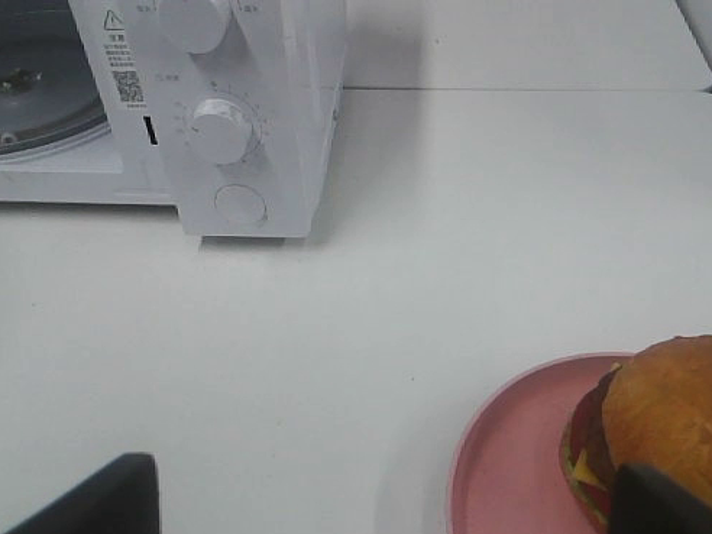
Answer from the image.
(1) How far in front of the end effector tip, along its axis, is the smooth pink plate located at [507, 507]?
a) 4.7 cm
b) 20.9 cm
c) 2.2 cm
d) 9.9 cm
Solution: b
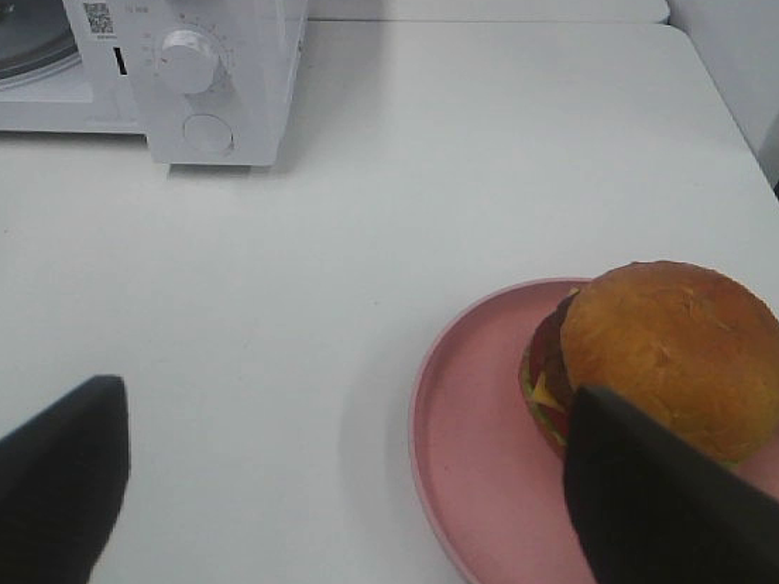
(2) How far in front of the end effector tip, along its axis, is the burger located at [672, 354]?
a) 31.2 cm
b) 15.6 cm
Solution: b
